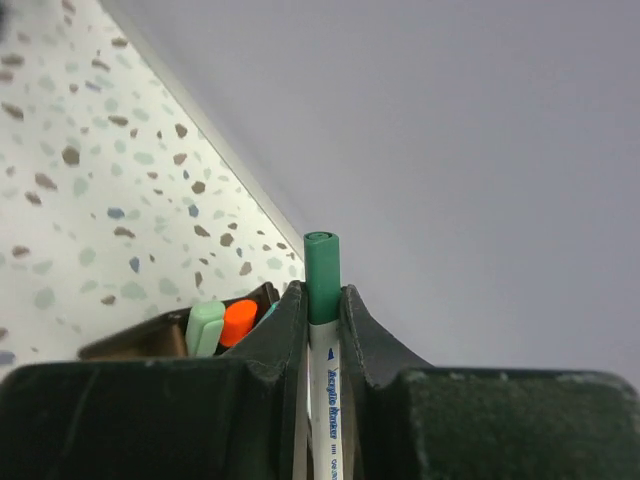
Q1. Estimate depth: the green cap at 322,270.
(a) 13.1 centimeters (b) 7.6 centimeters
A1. (a) 13.1 centimeters

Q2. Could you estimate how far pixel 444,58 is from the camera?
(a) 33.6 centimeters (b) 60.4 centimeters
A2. (a) 33.6 centimeters

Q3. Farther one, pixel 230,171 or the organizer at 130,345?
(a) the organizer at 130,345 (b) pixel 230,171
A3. (b) pixel 230,171

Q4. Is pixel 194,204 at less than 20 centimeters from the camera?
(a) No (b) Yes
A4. (a) No

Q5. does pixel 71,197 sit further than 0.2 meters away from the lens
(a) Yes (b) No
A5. (a) Yes

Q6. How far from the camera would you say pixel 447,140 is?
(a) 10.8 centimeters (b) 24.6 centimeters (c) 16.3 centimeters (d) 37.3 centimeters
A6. (d) 37.3 centimeters

